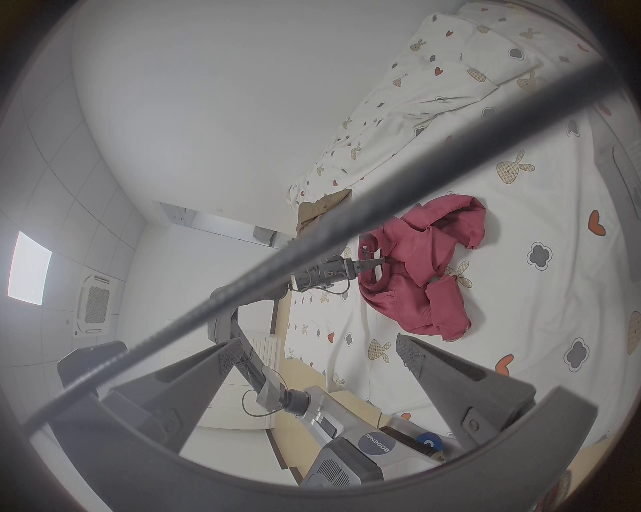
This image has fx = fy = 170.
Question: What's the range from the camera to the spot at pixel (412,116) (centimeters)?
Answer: It's about 42.3 cm away.

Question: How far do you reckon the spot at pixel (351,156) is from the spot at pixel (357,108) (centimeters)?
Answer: The distance is about 41.8 cm.

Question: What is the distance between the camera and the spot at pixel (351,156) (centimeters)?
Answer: Close to 74.4 cm.

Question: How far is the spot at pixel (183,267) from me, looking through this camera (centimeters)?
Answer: That's 255.7 cm.

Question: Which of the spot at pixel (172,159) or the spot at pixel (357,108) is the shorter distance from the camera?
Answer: The spot at pixel (357,108), it seems.

